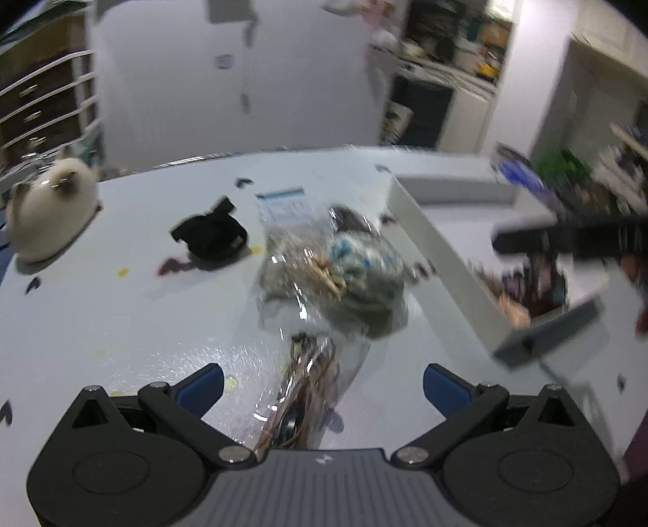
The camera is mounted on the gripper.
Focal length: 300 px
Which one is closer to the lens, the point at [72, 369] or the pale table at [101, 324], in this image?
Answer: point at [72, 369]
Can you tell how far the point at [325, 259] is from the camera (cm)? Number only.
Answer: 26.4
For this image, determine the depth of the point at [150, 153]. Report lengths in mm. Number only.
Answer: 915
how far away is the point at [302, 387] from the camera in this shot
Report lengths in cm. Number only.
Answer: 21.7
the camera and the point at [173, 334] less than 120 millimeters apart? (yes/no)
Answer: No
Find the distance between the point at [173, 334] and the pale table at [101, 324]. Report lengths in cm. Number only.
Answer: 8.7
